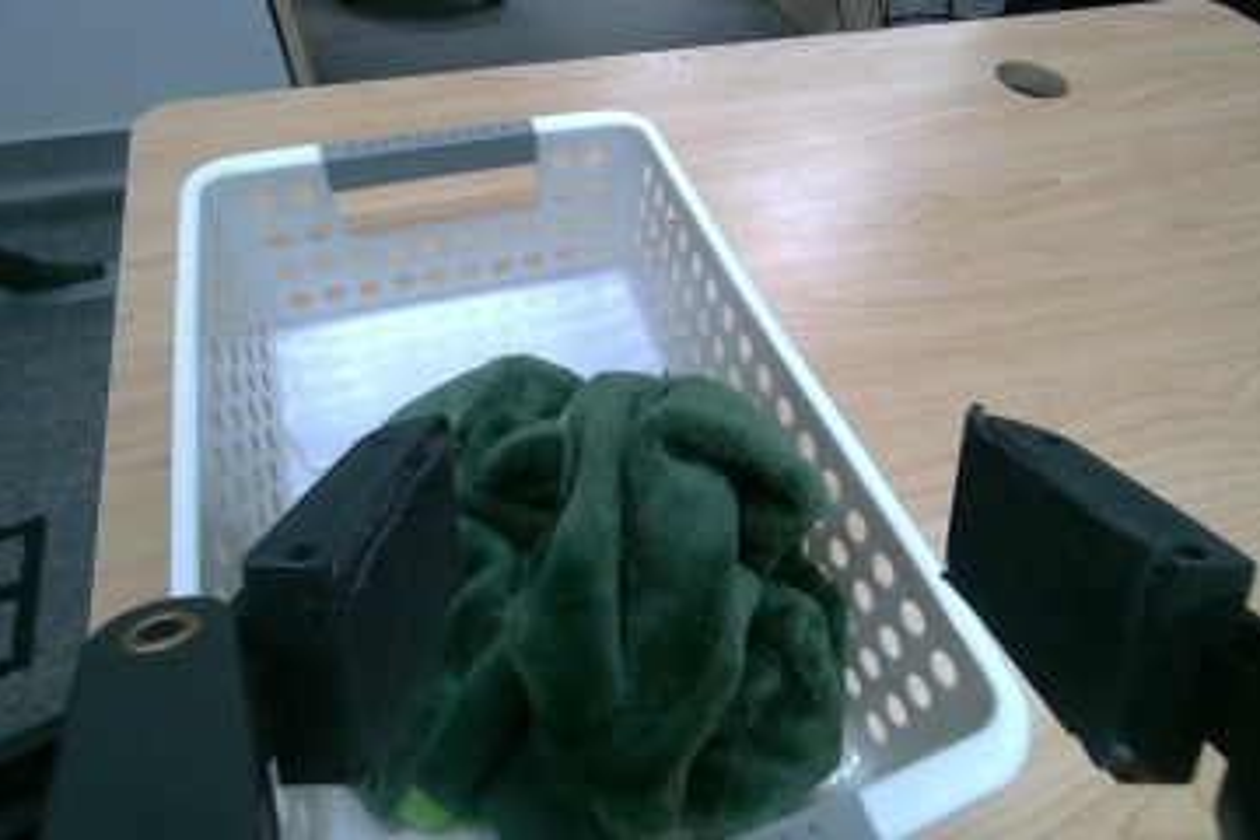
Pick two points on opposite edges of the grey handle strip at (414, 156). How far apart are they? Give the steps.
True span: about 7.6 cm
Edge pixels: (328, 168), (532, 142)
Apparent span = sqrt((532 - 328)^2 + (168 - 142)^2) = 206 px
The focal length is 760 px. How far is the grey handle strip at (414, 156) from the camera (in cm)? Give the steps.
Depth = focal length * true span / apparent span = 760 * 7.6 / 206 = 28.0 cm
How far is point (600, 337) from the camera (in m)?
0.326
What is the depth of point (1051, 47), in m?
0.535
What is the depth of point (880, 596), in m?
0.203
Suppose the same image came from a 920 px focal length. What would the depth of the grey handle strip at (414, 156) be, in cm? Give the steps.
Depth = focal length * true span / apparent span = 920 * 7.6 / 206 = 33.9 cm
